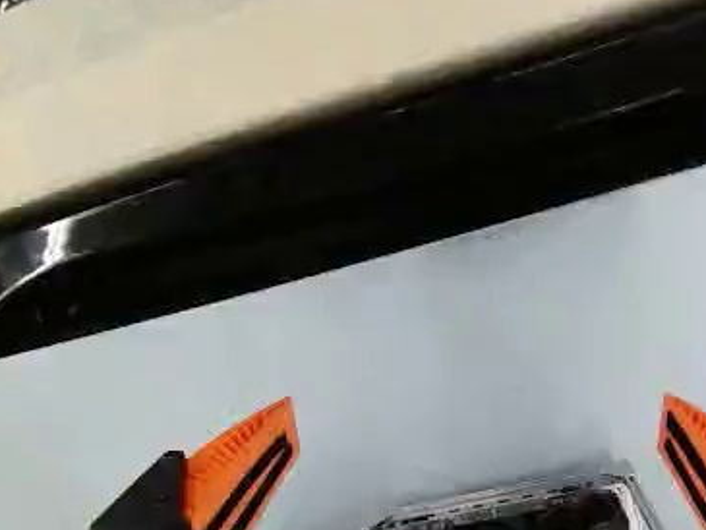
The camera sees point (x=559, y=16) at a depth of 11.2 cm.
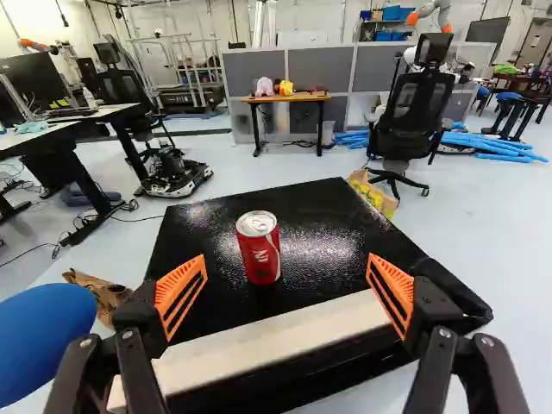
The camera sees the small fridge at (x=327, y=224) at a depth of 41.9 cm.
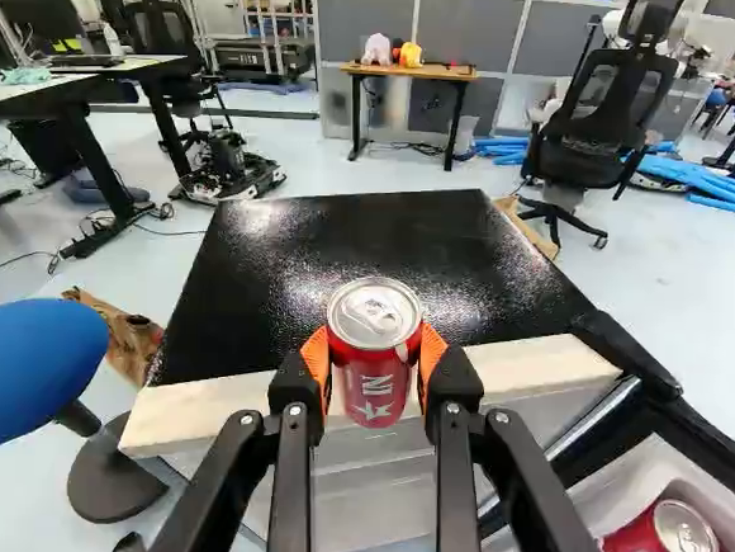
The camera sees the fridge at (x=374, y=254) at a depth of 40.1 cm.
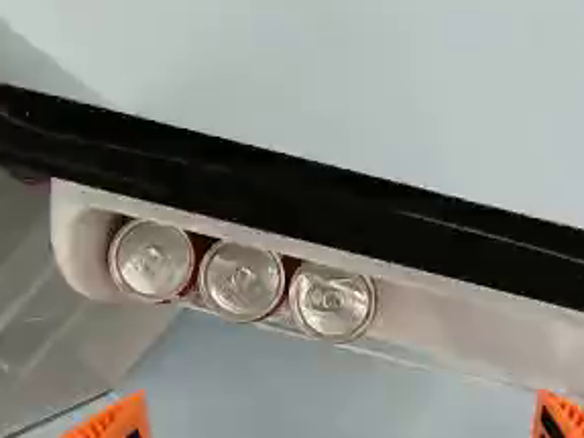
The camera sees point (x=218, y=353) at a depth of 100.9 cm.
